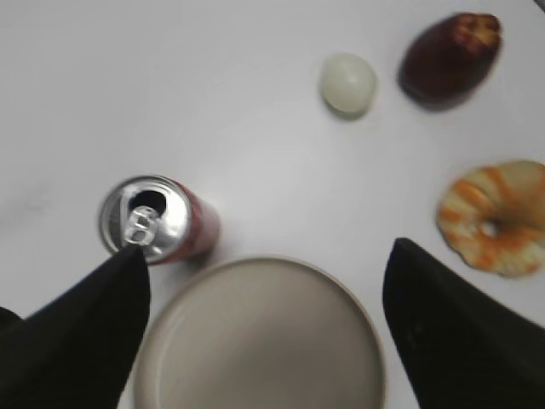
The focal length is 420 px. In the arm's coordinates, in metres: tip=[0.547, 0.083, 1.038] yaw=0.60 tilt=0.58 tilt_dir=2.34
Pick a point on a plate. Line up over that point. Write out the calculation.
Plate: pixel (264, 332)
Spot straight below the gripper: (295, 259)
Offset right in the image ≈ -0.029 m
Offset up in the image ≈ -0.062 m
Image right, in the arm's axes = (cos(yaw), sin(yaw)) = (cos(0.60), sin(0.60)) = (0.825, 0.565)
Image up, in the arm's axes = (-sin(yaw), cos(yaw)) = (-0.565, 0.825)
Move = offset right × image right + offset up × image up = -0.029 × (0.825, 0.565) + (-0.062) × (-0.565, 0.825) = (0.011, -0.068) m
New position = tip + move = (0.547, 0.083) + (0.011, -0.068) = (0.558, 0.015) m
Length of the move = √(0.011² + (-0.068)²) = 0.069 m
Already lined up (within 0.02 m)? 0.069 ≥ 0.02, so no
